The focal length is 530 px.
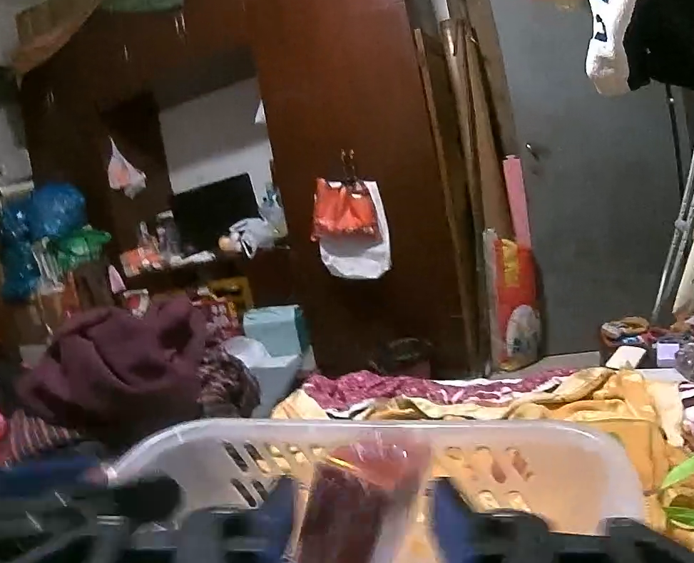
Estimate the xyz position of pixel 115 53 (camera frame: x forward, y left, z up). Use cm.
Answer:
(275.9, 136.3, 140.5)

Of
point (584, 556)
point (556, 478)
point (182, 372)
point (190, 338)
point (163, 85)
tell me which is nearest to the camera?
point (584, 556)

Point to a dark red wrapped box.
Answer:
(343, 541)

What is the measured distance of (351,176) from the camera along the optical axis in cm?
241.2

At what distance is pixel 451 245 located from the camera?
231.2cm

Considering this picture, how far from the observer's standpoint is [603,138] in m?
2.236

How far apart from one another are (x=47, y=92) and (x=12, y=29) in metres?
0.993

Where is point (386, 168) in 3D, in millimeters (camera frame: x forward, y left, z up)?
(2337, -174, 507)

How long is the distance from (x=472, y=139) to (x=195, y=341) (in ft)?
6.013

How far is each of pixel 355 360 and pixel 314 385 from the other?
1.287 meters

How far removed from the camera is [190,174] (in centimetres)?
334.6

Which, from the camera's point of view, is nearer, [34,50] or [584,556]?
[584,556]

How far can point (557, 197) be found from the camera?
2.381 m

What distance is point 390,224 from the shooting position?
7.856 ft

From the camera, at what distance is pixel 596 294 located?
2.388 m

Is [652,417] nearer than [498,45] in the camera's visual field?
Yes

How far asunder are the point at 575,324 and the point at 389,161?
1.194 m

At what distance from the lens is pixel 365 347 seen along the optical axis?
2576mm
